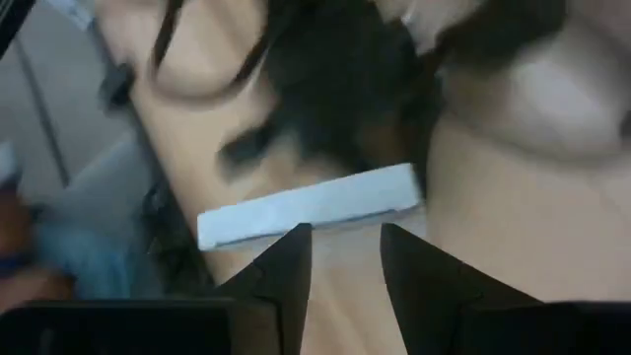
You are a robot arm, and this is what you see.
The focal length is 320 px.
> Check the photo: how much farther is the spot at <127, 96> than the spot at <536, 275>?
a) 13.8 cm
b) 23.5 cm
a) 13.8 cm
> Answer this for the image: the spot at <595, 36> closer to the camera than the spot at <250, 122>?
a) Yes
b) No
a) Yes
> How far back from the lens is the spot at <400, 249>?
a) 8.7 cm
b) 4.7 cm
c) 16.1 cm
d) 2.5 cm
a) 8.7 cm
> What's the straight distance from the spot at <536, 275> over to the spot at <442, 117>?
a) 5.5 cm
b) 10.5 cm
c) 20.1 cm
b) 10.5 cm
> Estimate depth: the spot at <442, 117>.
a) 19.8 cm
b) 6.0 cm
c) 10.9 cm
d) 36.1 cm
a) 19.8 cm
> Checking: how far is the spot at <474, 154> from my camera right now?
a) 4.0 cm
b) 19.1 cm
c) 8.7 cm
b) 19.1 cm
> Length of the straight line joining the spot at <400, 249> and the spot at <250, 122>?
a) 3.1 cm
b) 19.7 cm
c) 5.7 cm
d) 10.6 cm
b) 19.7 cm
